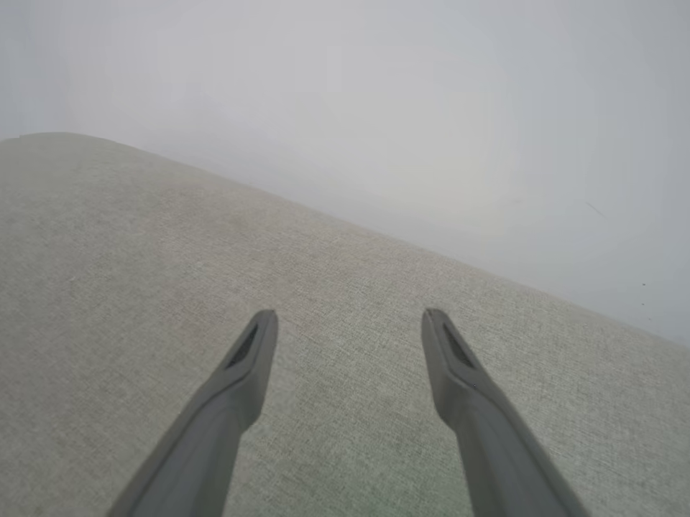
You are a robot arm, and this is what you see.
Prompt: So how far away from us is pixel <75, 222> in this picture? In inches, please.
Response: Looks like 11.7 in.

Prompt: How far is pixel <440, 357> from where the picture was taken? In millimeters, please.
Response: I'd estimate 88 mm.

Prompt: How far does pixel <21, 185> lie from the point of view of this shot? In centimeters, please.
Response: Roughly 34.8 cm.

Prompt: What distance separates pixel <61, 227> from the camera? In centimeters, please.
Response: It's 29.2 cm away.

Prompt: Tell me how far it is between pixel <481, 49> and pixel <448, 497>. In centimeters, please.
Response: Somewhere around 35.1 cm.

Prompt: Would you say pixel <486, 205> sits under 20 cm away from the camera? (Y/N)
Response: N

